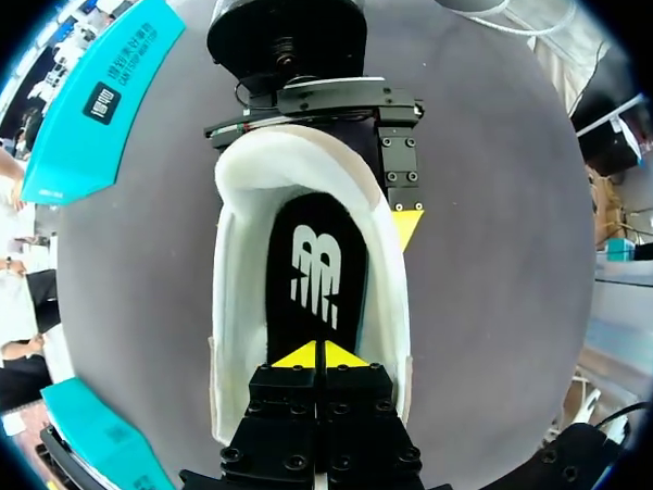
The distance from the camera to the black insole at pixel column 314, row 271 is 5 in.
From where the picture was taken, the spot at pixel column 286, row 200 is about 5 in away.
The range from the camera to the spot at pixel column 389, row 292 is 3 in.
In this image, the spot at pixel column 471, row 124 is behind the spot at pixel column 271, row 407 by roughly 4 in.
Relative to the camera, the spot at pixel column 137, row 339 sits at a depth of 8 in.
